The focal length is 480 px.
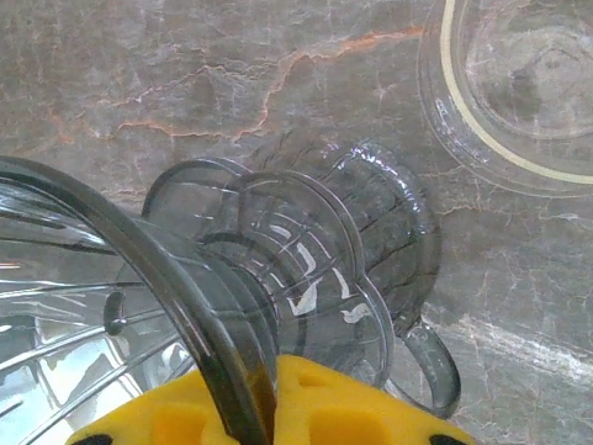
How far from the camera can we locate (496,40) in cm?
20.9

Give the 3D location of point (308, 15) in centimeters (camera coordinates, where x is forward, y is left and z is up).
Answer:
(23.4, -0.6, 10.3)

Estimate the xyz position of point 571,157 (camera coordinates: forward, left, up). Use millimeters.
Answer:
(209, -116, 28)

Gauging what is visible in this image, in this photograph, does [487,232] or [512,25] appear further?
[487,232]

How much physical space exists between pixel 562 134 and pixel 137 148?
8.81 inches

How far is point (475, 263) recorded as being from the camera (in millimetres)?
232

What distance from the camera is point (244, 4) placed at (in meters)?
0.244

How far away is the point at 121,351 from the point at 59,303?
2.4cm

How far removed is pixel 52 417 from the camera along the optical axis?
5.83 inches

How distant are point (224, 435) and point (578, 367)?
21.4 centimetres

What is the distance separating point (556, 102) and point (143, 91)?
0.701 ft

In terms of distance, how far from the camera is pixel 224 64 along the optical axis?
255mm

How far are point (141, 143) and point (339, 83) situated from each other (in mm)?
127

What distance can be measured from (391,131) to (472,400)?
0.139 metres

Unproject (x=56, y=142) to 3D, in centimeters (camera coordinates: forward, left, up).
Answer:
(30.8, 16.0, 5.3)

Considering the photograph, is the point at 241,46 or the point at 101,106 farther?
the point at 101,106

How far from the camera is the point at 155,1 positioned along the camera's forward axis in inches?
10.29

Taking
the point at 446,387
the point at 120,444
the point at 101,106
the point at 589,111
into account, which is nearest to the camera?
the point at 120,444

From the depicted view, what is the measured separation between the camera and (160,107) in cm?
27.5

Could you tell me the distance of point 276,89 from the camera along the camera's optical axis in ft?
0.813

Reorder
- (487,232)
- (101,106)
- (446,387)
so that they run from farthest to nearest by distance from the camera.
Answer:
(101,106) → (446,387) → (487,232)

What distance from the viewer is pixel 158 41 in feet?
0.872

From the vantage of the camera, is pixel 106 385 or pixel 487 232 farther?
pixel 487 232
